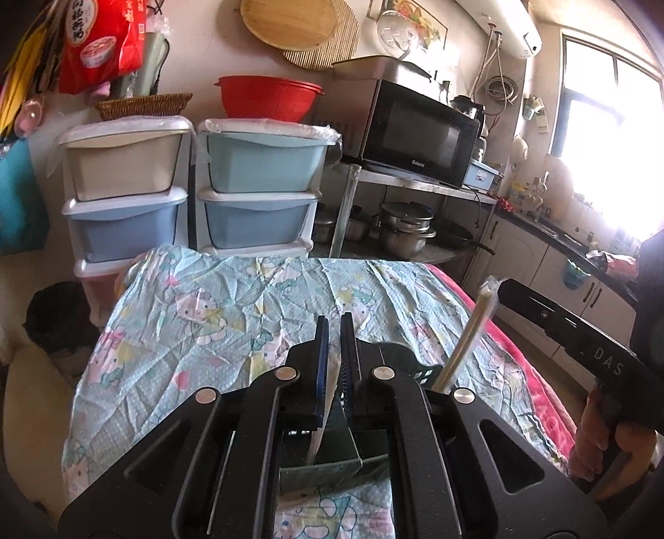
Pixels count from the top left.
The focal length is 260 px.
<question>is point <264, 321> further away than 30 centimetres from cam</question>
<answer>yes</answer>
<question>Tell me the distance from the viewpoint to point <448, 291>.</question>
<answer>In camera coordinates, point <448, 291> has a depth of 60.4 centimetres.</answer>
<question>What depth does the camera see point <545, 214> at?</question>
<answer>Point <545, 214> is at a depth of 138.3 centimetres.</answer>
<question>More than 100 centimetres between the camera and point <372, 98>?</question>
<answer>no</answer>
<question>Based on this photo, what's the distance between point <372, 98> and point <203, 247>?</question>
<answer>The estimated distance from point <203, 247> to point <372, 98> is 62.1 centimetres.</answer>
<question>Looking at this photo, what's the depth of point <203, 247>?</question>
<answer>The photo places point <203, 247> at a depth of 62.8 centimetres.</answer>
<question>Which is closer to where the photo was taken from, point <340, 74> or point <274, 130>?</question>
<answer>Measured from the camera, the closer of point <340, 74> and point <274, 130> is point <274, 130>.</answer>
<question>Point <448, 291> from point <264, 321>, distance?</question>
<answer>Measured point to point, point <448, 291> and point <264, 321> are 45.8 centimetres apart.</answer>
